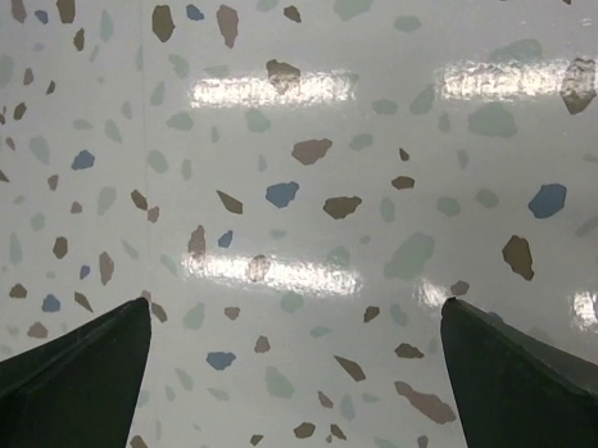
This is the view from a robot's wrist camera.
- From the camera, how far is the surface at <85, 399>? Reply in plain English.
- Roughly 0.102 m from the viewpoint.
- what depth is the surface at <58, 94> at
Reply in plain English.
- About 0.309 m from the camera.
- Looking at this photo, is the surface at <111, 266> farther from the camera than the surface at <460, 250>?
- yes
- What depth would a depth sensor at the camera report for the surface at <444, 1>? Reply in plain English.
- The depth is 0.214 m.
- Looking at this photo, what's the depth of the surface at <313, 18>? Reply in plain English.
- That's 0.238 m.
